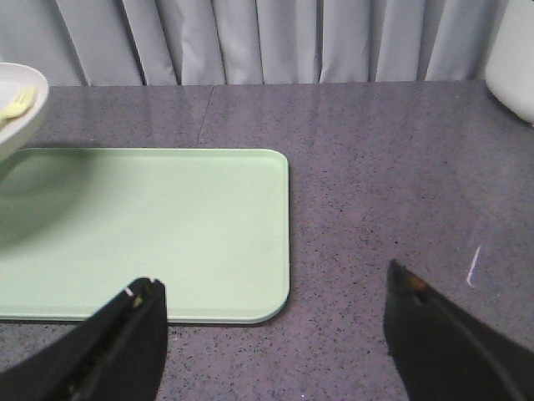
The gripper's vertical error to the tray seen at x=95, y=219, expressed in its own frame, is 11.7 centimetres down.
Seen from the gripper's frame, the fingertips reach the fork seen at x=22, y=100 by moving 26.8 centimetres to the left, 0.4 centimetres up and 35.6 centimetres forward.
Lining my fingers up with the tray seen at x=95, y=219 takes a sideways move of 19.1 centimetres to the left.
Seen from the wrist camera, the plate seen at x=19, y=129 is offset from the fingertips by 24.0 centimetres to the left.
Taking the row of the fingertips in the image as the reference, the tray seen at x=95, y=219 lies above it.
